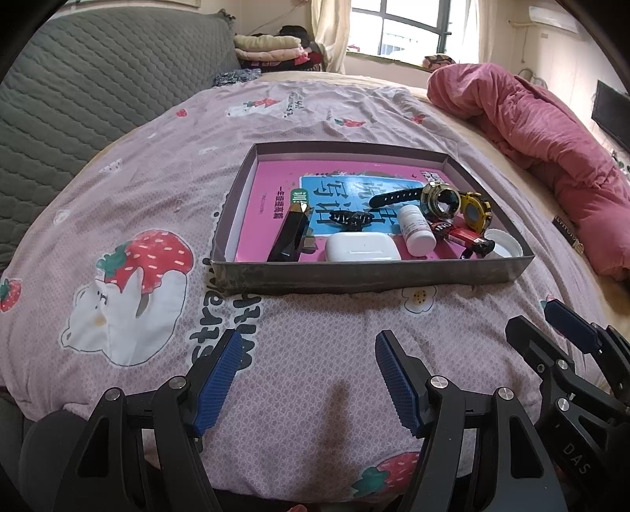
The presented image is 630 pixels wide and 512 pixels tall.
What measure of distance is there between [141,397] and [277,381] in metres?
0.092

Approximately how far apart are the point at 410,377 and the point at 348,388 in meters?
0.076

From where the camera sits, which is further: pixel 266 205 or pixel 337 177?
pixel 337 177

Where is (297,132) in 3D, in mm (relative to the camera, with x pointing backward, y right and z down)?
(-407, -25, -260)

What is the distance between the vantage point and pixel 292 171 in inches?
11.73

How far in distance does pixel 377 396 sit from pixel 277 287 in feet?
0.339

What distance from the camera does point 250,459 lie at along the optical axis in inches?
4.45

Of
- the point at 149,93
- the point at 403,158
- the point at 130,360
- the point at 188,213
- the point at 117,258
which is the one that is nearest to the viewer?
the point at 130,360

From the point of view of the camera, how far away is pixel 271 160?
316 millimetres

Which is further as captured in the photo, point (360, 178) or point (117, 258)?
point (360, 178)

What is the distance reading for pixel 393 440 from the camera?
0.121 meters

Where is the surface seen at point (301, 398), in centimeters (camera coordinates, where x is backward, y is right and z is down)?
(-13.8, -0.6, 8.1)

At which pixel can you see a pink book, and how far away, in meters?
(272,185), 0.275 meters

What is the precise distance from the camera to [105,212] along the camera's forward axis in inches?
9.08

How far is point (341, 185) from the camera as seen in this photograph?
0.277 m

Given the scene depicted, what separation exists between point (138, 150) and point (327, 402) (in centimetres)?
54.7

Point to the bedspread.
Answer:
(158, 166)

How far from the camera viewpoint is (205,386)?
0.239 feet

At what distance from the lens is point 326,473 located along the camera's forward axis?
0.365 ft
